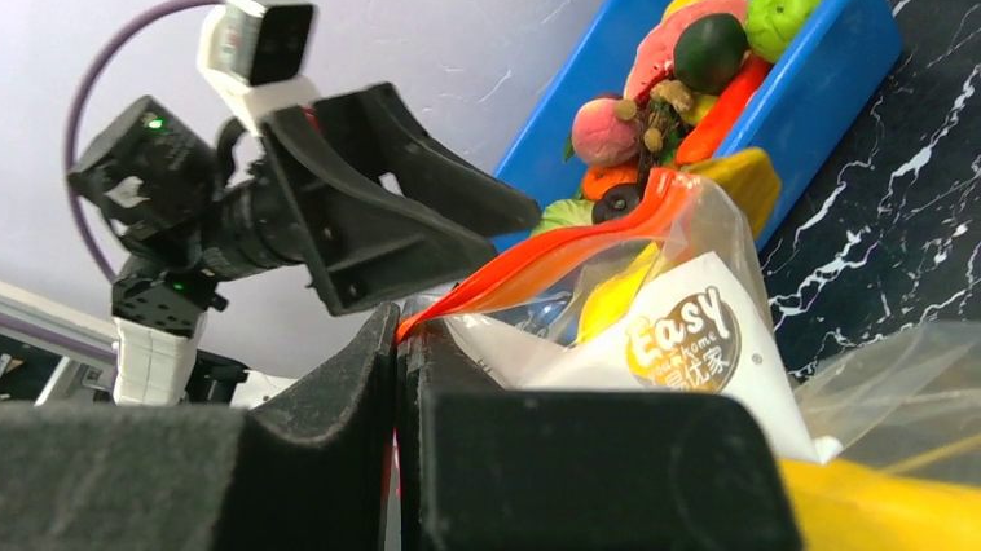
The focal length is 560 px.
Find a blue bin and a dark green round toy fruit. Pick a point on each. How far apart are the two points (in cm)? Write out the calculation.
Blue bin: at (830, 71), depth ≈ 42.1 cm
Dark green round toy fruit: at (712, 43), depth ≈ 45.5 cm
Offset in the image plane ≈ 8.0 cm
Depth offset = 45.5 - 42.1 = 3.4 cm
Total distance = √(offset in the image plane² + depth offset²) = √(8.0² + 3.4²) = 8.7 cm
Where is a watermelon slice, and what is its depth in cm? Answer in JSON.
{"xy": [651, 69], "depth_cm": 57.2}
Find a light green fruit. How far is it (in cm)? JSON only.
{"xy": [784, 1], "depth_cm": 41.5}
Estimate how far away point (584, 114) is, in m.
0.58
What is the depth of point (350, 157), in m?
0.29
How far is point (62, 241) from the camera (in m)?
0.70
